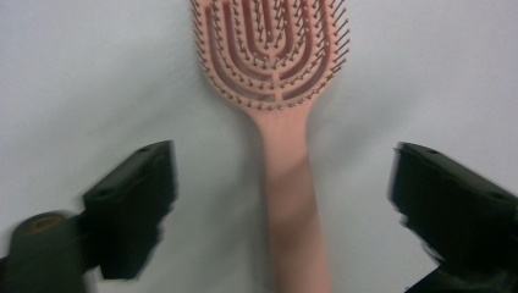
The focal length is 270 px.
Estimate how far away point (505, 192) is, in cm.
6.3
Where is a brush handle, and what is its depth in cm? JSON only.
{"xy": [297, 243], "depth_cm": 12.0}
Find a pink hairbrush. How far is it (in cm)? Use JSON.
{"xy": [273, 43], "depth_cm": 12.7}
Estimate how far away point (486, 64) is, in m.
0.14
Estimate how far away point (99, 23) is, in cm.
13.9
